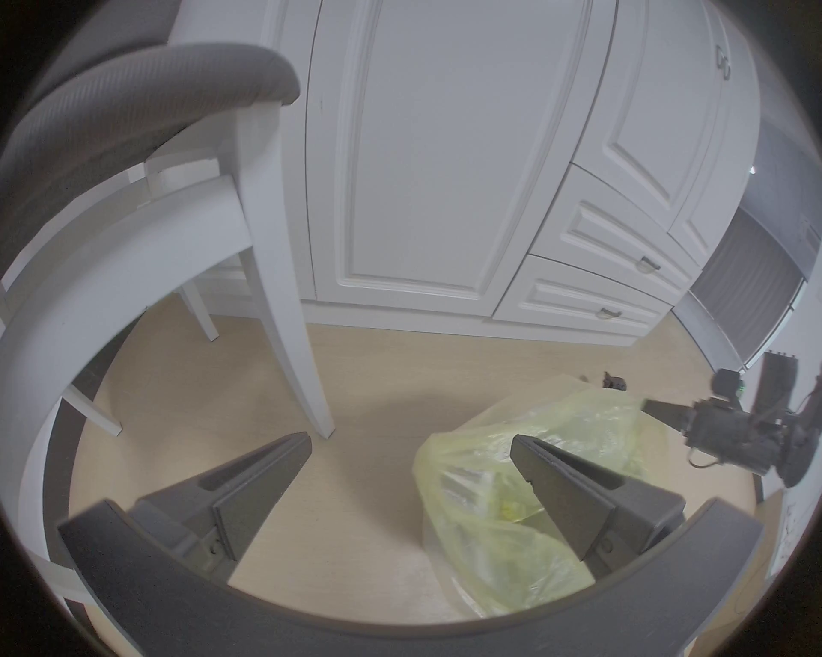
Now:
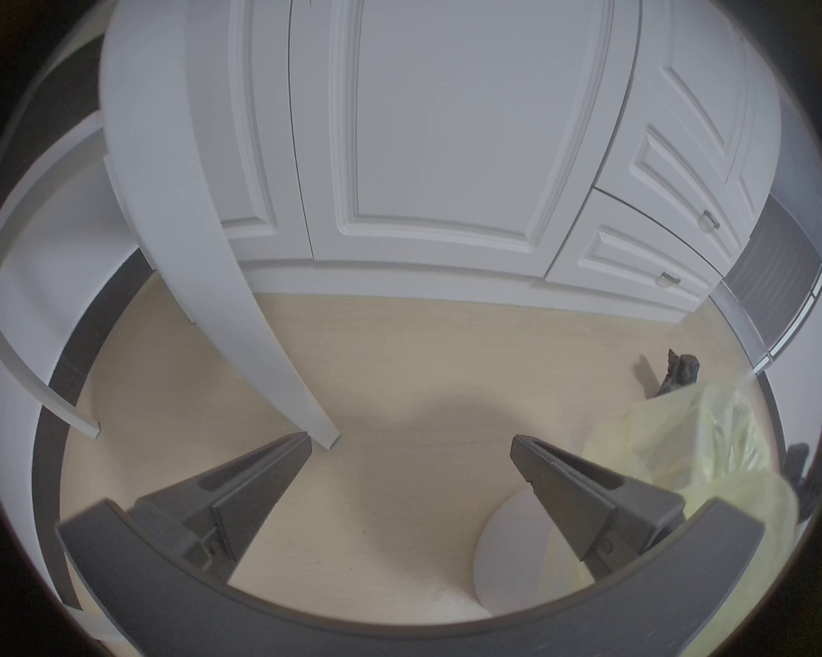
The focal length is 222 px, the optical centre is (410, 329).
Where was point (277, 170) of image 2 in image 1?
[294, 237]
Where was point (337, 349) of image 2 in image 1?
[333, 368]
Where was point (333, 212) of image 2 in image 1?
[334, 270]
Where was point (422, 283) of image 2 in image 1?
[397, 319]
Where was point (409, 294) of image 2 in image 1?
[387, 326]
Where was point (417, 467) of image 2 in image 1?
[389, 452]
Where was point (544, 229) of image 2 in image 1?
[489, 283]
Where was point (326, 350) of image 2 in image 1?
[325, 368]
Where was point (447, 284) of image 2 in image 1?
[416, 320]
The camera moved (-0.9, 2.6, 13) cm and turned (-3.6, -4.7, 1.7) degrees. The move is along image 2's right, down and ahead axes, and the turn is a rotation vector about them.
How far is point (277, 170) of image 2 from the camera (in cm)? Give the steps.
Same point in image 1: (294, 237)
Lens distortion: too large to triangulate
Estimated depth ≈ 21.6 cm
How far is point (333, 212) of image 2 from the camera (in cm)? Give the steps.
Same point in image 1: (334, 270)
Lens distortion: too large to triangulate
Estimated depth ≈ 27.1 cm
